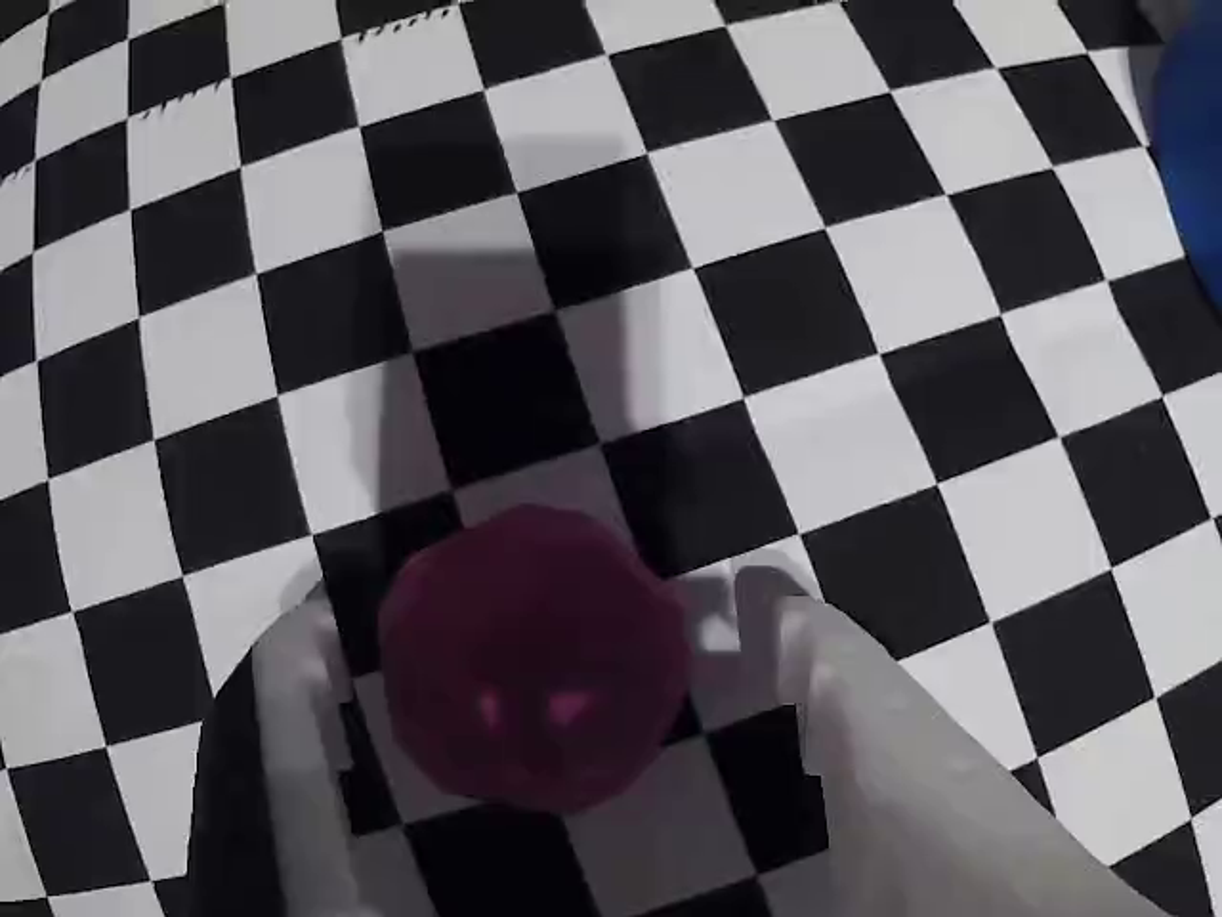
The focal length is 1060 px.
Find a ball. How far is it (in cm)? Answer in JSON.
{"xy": [533, 656], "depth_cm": 10.1}
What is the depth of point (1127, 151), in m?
0.15
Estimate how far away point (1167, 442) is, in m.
0.14
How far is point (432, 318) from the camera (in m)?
0.14
